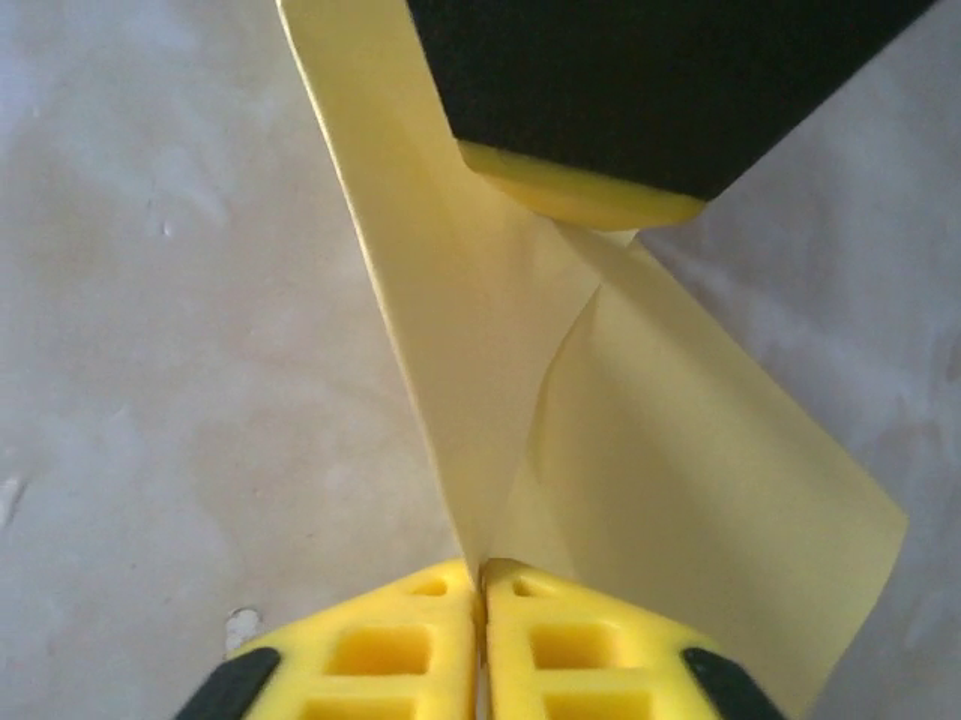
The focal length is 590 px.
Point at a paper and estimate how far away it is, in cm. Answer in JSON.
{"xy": [592, 411], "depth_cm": 12.6}
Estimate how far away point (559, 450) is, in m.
0.124
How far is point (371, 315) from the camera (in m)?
0.114
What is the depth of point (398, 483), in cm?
11.5
